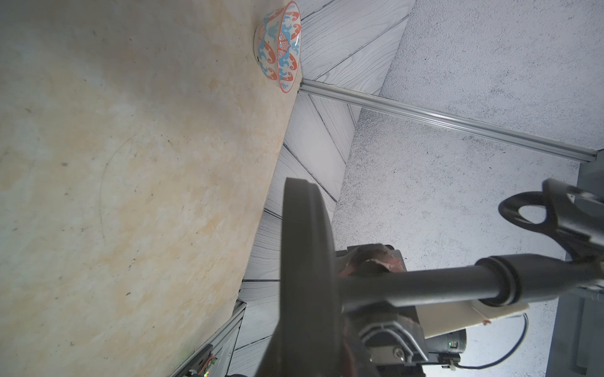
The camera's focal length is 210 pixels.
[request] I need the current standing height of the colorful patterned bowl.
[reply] 5.4 cm
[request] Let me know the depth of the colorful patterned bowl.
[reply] 31.1 cm
